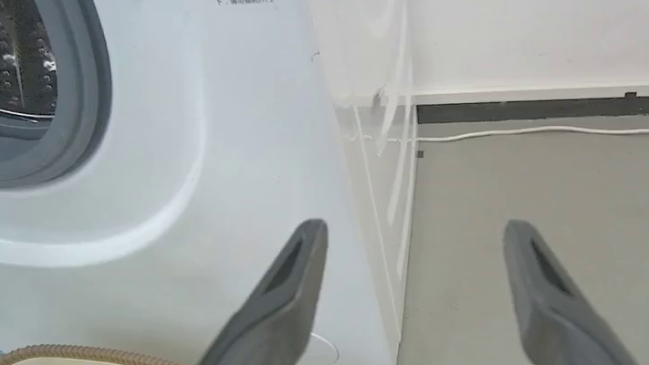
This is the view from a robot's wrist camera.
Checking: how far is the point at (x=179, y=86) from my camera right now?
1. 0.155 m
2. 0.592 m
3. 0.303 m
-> 3
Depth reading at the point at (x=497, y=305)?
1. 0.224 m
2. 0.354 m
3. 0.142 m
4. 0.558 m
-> 4
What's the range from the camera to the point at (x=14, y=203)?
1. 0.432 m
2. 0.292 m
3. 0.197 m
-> 1
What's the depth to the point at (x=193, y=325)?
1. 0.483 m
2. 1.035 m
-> 1
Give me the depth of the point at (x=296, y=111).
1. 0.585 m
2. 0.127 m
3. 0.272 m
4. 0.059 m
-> 3
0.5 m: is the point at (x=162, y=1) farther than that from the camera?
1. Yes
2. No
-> 2
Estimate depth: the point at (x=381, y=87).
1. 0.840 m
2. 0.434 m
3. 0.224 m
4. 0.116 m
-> 2
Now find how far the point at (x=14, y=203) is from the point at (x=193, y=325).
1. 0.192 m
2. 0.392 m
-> 1
